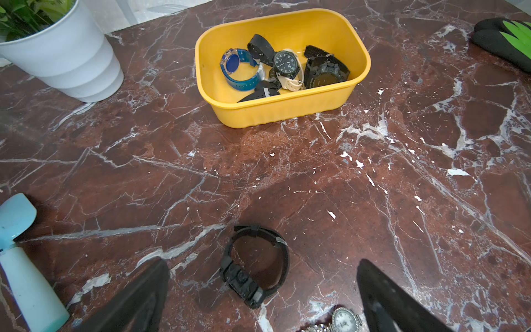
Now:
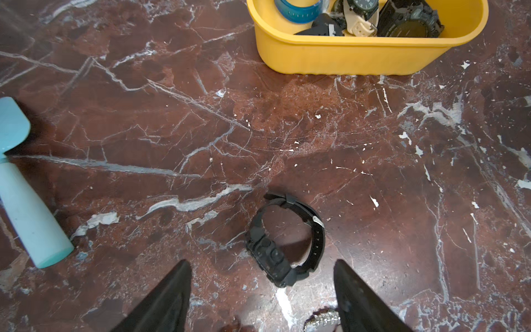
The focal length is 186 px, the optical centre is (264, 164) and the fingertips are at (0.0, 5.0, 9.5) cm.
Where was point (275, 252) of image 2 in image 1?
[240, 273]
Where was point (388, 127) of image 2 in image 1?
[331, 151]
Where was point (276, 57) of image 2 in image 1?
[229, 119]
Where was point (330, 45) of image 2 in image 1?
[265, 103]
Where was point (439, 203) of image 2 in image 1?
[386, 203]
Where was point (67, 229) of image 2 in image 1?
[64, 299]
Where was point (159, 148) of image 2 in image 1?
[144, 208]
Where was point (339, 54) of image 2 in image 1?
[275, 107]
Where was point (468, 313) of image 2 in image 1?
[439, 300]
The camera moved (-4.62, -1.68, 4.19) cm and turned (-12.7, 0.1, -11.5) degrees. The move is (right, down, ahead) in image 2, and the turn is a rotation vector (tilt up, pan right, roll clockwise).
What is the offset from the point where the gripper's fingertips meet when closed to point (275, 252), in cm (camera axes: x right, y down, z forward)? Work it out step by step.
In image 1: (240, 273)
Lens distortion: small
With the camera's turn undone = (240, 273) rotated by (12.7, -0.1, 11.5) degrees = (226, 217)
Shift in x = 226 − 275 = -49 px
Pixels from centre = 226 − 264 = -38 px
Depth = (focal length × move right − pixels from centre × move ahead) ÷ shift = (186 × (-4.62) − (-38) × 4.19) ÷ (-49) = (-859.32 − (-159.22)) ÷ (-49) = -700.1 ÷ (-49) = 14.3 cm
Right of the camera ≈ 0.8 cm
Down from the camera ≈ 6.3 cm
From the fingertips = (right, down, depth) − fingertips = (0.8, 6.3, 14.3) − (0.0, 5.0, 9.5) = (0.8, 1.3, 4.8) cm
Between the fingers? no
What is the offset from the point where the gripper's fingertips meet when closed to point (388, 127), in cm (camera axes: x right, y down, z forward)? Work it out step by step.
In image 1: (331, 151)
Lens distortion: small
With the camera's turn undone = (331, 151) rotated by (12.7, -0.1, 11.5) degrees = (338, 123)
Shift in x = 338 − 388 = -50 px
Pixels from centre = 338 − 264 = 74 px
Depth = (focal length × move right − pixels from centre × move ahead) ÷ shift = (186 × (-4.62) − 74 × 4.19) ÷ (-50) = (-859.32 − 310.06) ÷ (-50) = -1169.38 ÷ (-50) = 23.4 cm
Right of the camera ≈ 15.7 cm
Down from the camera ≈ -4.4 cm
From the fingertips = (right, down, depth) − fingertips = (15.7, -4.4, 23.4) − (0.0, 5.0, 9.5) = (15.7, -9.4, 13.9) cm
Between the fingers? no
